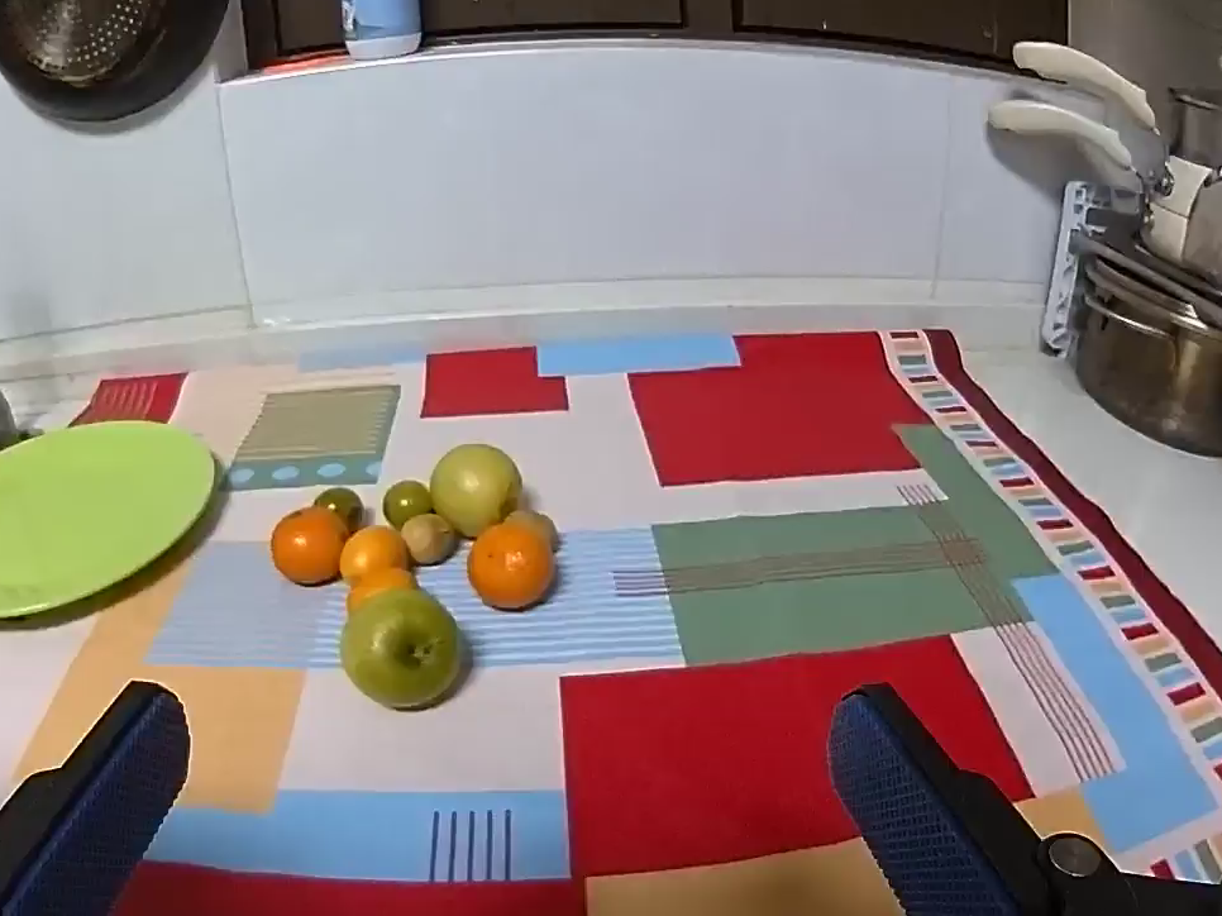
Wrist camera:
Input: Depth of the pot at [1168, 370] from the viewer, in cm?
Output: Looks like 43.6 centimetres.
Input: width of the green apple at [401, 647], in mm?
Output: That'd be about 48 millimetres.
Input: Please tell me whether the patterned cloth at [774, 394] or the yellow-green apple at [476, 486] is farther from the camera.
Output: The more distant is the patterned cloth.
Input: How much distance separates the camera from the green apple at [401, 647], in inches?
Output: 11.8 inches from the camera.
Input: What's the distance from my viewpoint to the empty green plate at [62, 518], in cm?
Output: Depth: 44.8 centimetres.
